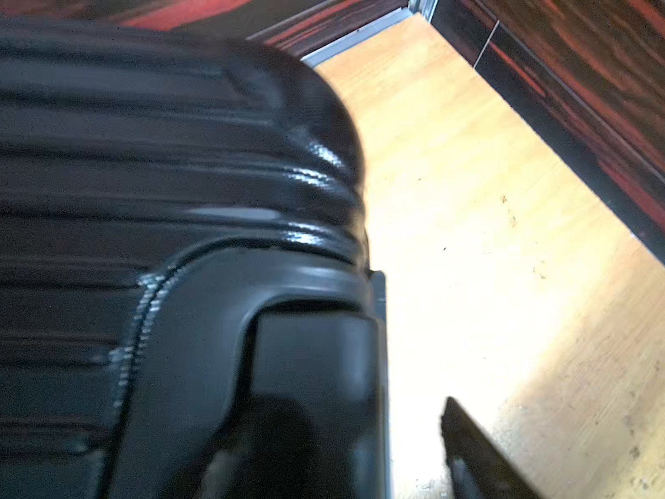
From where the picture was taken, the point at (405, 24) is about 17.4 inches away.
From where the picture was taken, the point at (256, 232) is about 3.6 inches away.
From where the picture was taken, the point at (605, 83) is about 13.2 inches away.
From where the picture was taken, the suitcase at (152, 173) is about 3.8 inches away.
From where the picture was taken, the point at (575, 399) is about 11.7 inches away.
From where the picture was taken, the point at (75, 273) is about 3.4 inches away.
